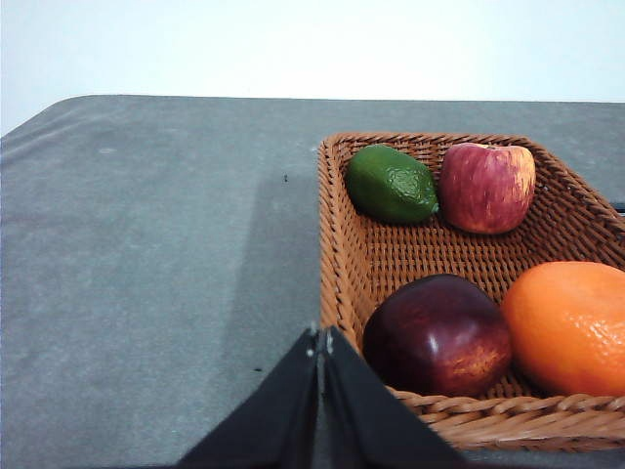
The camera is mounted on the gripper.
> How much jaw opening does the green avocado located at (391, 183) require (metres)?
0.056 metres
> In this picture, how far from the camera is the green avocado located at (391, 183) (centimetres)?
34.6 centimetres
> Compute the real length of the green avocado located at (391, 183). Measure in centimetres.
8.0 centimetres
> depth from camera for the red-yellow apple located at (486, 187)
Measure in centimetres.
32.5 centimetres
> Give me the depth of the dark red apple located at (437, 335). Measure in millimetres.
196 millimetres
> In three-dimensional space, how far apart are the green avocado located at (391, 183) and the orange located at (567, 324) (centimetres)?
17.4 centimetres
